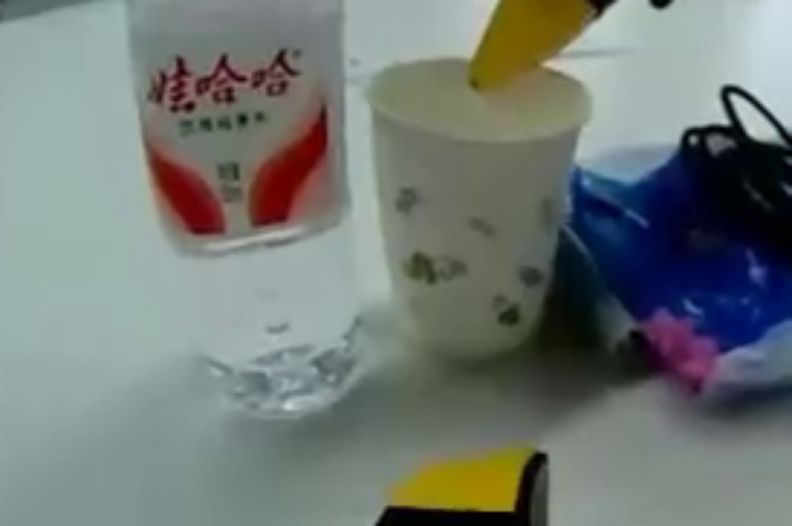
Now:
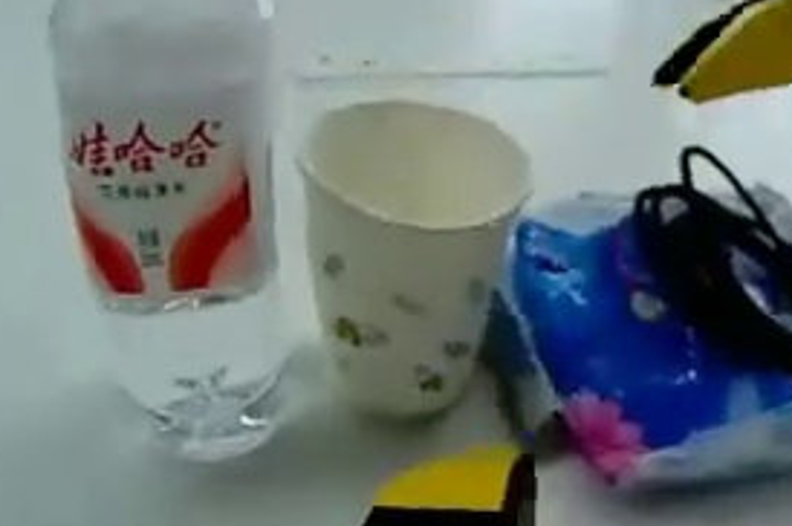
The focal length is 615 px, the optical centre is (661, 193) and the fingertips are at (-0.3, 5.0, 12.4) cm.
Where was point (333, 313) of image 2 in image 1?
[407, 253]
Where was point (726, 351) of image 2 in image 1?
[789, 260]
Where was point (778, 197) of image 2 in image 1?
out of view
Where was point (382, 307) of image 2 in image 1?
[459, 234]
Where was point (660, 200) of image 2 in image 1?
[705, 137]
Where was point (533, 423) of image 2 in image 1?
[610, 343]
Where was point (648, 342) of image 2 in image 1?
[713, 265]
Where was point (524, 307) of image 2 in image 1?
[588, 245]
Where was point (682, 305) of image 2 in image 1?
[740, 230]
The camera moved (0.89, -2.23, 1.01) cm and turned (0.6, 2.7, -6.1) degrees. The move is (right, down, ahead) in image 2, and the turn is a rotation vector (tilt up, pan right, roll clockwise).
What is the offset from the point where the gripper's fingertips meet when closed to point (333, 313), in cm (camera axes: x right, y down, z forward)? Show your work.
In image 1: (407, 253)
Lens distortion: too large to triangulate
Depth: about 14.8 cm
Right of the camera: about -8.9 cm
Down from the camera: about 3.3 cm
From the fingertips = (right, down, depth) - fingertips = (-8.9, 3.3, 14.8) - (-0.3, 5.0, 12.4) = (-8.6, -1.7, 2.4) cm
Between the fingers? no
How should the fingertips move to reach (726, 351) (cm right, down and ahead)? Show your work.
In image 1: (789, 260)
Lens distortion: small
Without the rotation = (789, 260) rotated by (-0.6, -2.7, 6.1) degrees = (751, 278)
Parallax in y = 278 - 351 = -73 px
Pixels from centre = 278 - 193 = 85 px
Depth = (focal length * move down - pixels from centre * move ahead) / parallax = (615 * (-2.23) - 85 * 1.01) / (-73) = (-1371.45 - 85.85) / (-73) = -1457.3 / (-73) = 20.0 cm
Right of the camera = (x - centre x) * depth / focal length = (726 - 661) * 20.0 / 615 = 2.1 cm
Down from the camera = (y - centre y) * depth / focal length = (351 - 193) * 20.0 / 615 = 5.1 cm
From the fingertips = (right, down, depth) - fingertips = (2.1, 5.1, 20.0) - (-0.3, 5.0, 12.4) = (2.4, 0.1, 7.6) cm
Between the fingers? no
